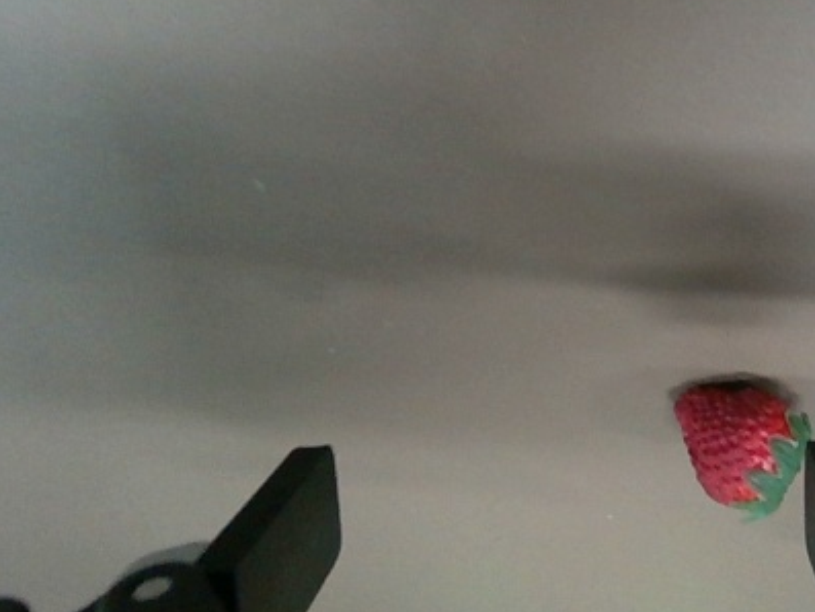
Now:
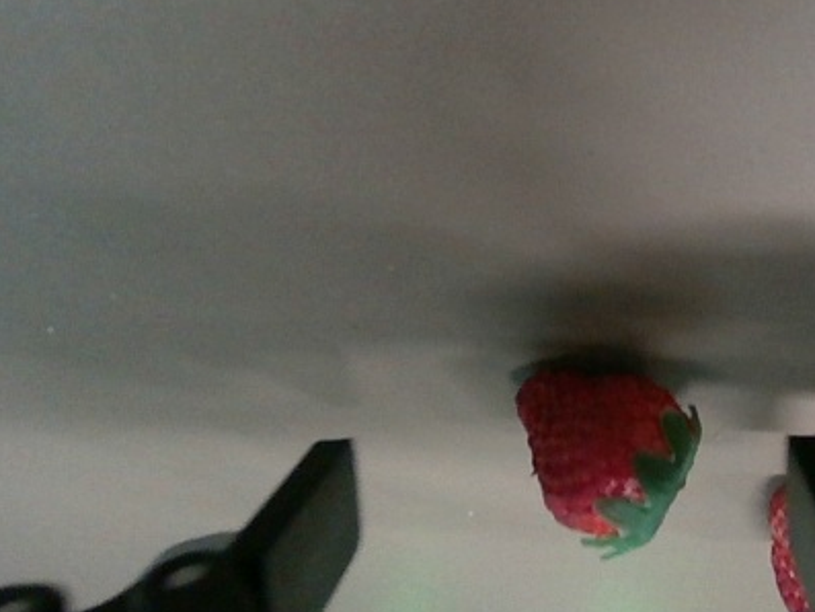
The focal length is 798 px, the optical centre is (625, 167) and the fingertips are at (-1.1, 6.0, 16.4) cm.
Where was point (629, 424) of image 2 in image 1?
[767, 418]
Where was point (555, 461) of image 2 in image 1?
[711, 445]
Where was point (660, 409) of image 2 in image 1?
[782, 415]
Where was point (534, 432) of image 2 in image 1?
[692, 428]
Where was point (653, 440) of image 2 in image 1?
[784, 430]
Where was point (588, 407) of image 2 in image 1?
[734, 408]
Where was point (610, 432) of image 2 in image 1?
[753, 424]
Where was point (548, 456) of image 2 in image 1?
[704, 443]
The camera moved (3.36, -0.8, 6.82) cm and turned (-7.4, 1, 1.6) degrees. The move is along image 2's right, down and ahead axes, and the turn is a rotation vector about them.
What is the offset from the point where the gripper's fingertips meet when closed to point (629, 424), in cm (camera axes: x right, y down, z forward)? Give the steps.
Same point in image 1: (767, 418)
Lens distortion: small
Corrected for the turn = (767, 418) rotated by (7.4, -1, -1.6) degrees = (754, 304)
Disparity in x = 754 - 629 = 125 px
Pixels from centre = 754 - 625 = 129 px
Depth = (focal length * move right - pixels from centre * move ahead) / disparity = (798 * 3.36 - 129 * 6.82) / 125 = (2681.28 - 879.78) / 125 = 1801.5 / 125 = 14.4 cm
Right of the camera = (x - centre x) * depth / focal length = (629 - 625) * 14.4 / 798 = 0.1 cm
Down from the camera = (y - centre y) * depth / focal length = (424 - 167) * 14.4 / 798 = 4.6 cm
From the fingertips = (right, down, depth) - fingertips = (0.1, 4.6, 14.4) - (-1.1, 6.0, 16.4) = (1.2, -1.4, -2.0) cm
Between the fingers? maybe
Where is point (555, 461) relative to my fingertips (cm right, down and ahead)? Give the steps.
Same point in image 1: (711, 445)
Lens distortion: small
Corrected for the turn = (711, 445) rotated by (7.4, -1, -1.6) degrees = (700, 331)
Disparity in x = 700 - 555 = 145 px
Pixels from centre = 700 - 625 = 75 px
Depth = (focal length * move right - pixels from centre * move ahead) / disparity = (798 * 3.36 - 75 * 6.82) / 145 = (2681.28 - 511.5) / 145 = 2169.78 / 145 = 15.0 cm
Right of the camera = (x - centre x) * depth / focal length = (555 - 625) * 15.0 / 798 = -1.3 cm
Down from the camera = (y - centre y) * depth / focal length = (461 - 167) * 15.0 / 798 = 5.5 cm
From the fingertips = (right, down, depth) - fingertips = (-1.3, 5.5, 15.0) - (-1.1, 6.0, 16.4) = (-0.2, -0.5, -1.4) cm
Between the fingers? yes
